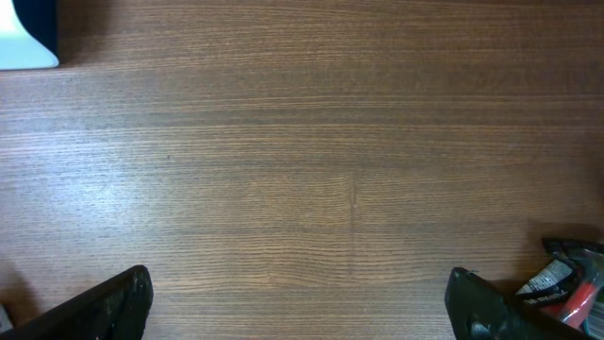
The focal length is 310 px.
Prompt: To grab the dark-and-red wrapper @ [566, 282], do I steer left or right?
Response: right

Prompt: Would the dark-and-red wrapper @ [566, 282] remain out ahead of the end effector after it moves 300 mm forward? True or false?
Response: false

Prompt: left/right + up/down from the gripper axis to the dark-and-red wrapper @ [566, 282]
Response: 239 mm to the right; 134 mm down

